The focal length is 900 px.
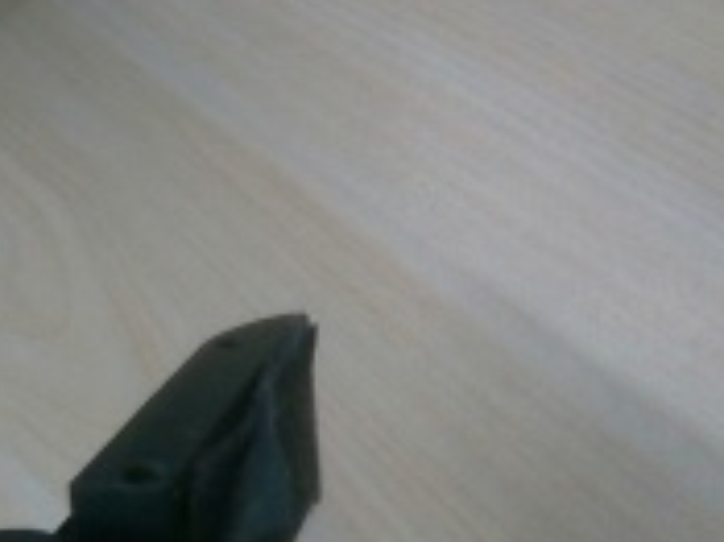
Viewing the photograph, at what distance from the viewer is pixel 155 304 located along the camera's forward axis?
17.2 centimetres

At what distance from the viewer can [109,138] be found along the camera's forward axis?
0.198 m

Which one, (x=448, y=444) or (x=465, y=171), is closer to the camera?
(x=448, y=444)

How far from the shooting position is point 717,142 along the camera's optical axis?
0.450ft

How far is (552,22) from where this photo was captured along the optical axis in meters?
0.162

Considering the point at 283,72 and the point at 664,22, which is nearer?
the point at 664,22

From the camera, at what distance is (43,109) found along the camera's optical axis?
211mm

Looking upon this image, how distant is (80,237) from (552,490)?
10.9 cm

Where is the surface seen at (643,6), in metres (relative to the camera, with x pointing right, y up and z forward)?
(0.050, 0.047, 0.155)

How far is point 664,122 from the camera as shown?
0.143 meters

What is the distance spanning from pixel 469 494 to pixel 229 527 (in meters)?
0.060

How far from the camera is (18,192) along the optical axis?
202mm

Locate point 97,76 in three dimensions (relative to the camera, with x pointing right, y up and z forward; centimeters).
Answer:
(-5.6, 4.2, 20.9)

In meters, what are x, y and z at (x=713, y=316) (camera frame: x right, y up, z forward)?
(0.051, -0.007, 0.125)

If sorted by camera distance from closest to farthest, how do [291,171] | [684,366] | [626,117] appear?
1. [684,366]
2. [626,117]
3. [291,171]

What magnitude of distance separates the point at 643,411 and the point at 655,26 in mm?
70

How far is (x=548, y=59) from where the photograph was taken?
0.159 meters

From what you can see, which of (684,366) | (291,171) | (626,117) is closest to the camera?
(684,366)

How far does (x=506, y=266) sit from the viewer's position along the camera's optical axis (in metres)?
0.144

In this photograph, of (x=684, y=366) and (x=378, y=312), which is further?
(x=378, y=312)

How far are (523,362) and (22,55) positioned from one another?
0.485 ft

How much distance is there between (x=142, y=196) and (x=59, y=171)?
0.95 inches

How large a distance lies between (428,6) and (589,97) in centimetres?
4.2
